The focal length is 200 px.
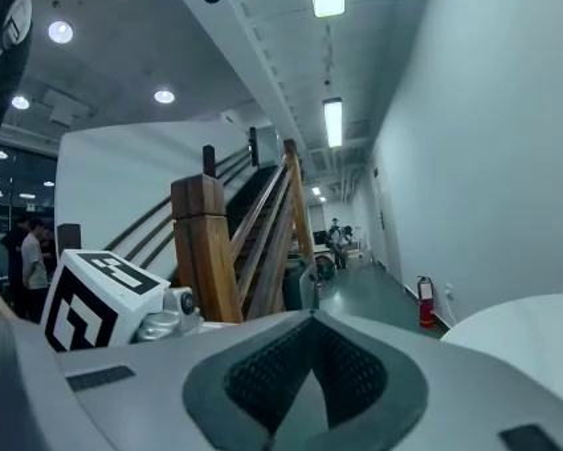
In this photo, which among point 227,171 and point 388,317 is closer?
point 388,317

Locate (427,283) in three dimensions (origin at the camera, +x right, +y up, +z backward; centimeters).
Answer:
(121.6, -51.4, -138.9)

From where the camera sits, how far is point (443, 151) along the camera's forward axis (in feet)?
3.137

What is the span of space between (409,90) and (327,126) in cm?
119.9

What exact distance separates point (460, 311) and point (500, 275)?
21.83 inches

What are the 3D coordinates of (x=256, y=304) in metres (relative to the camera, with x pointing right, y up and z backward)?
(-0.157, -0.465, -1.161)

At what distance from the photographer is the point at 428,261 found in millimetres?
1468

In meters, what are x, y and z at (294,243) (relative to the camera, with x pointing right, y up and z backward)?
(0.186, -0.259, -2.881)

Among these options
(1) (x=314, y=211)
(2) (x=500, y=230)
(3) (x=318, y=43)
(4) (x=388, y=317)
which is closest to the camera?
(2) (x=500, y=230)

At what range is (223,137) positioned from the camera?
3898mm

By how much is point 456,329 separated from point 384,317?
6.188ft

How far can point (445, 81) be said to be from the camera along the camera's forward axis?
0.709 m

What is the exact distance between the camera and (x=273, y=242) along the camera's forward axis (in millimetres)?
1603

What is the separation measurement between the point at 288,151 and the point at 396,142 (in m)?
1.549

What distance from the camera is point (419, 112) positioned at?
3.711 ft

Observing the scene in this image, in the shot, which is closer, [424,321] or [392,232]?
[424,321]

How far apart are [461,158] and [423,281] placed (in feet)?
3.610

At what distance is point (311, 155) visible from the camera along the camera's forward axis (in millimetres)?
3800

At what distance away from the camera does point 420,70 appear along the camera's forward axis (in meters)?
0.924

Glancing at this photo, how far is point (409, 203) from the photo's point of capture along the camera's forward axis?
5.729 feet

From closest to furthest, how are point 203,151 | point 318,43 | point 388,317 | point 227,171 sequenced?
point 318,43 < point 388,317 < point 203,151 < point 227,171

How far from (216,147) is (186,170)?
1100 mm
